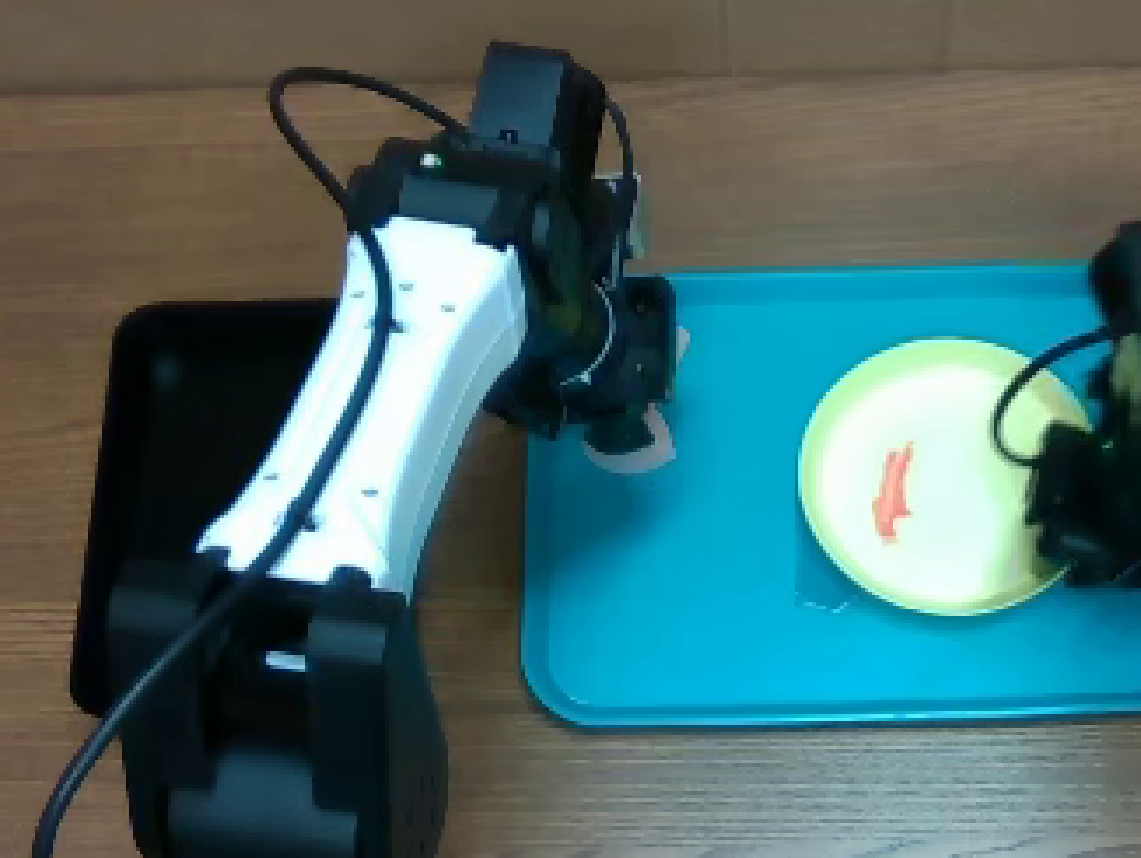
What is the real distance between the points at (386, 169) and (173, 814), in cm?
26.7
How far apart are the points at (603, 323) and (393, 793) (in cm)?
32.5
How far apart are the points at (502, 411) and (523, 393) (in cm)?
1.4
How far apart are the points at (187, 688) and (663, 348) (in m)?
0.35
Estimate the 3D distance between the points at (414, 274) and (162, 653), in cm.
17.8
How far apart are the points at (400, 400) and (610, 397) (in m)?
0.25
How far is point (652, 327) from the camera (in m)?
0.81
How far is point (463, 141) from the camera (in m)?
0.70
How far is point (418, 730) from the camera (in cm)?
53.8
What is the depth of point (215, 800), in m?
0.53
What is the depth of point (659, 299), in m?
0.81
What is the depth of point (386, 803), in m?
0.52
